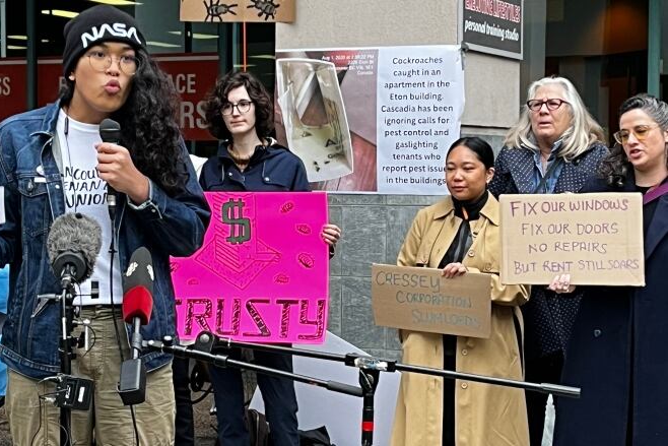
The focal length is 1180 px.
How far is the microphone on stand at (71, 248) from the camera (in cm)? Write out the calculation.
Endpoints: (74, 212), (74, 283)
Real span ~ 20.4 cm
Apparent span = 283 - 212 = 71 px
Distance from the camera = focal length * real span / apparent span = 1180 * 20.4 / 71 = 339.0 cm
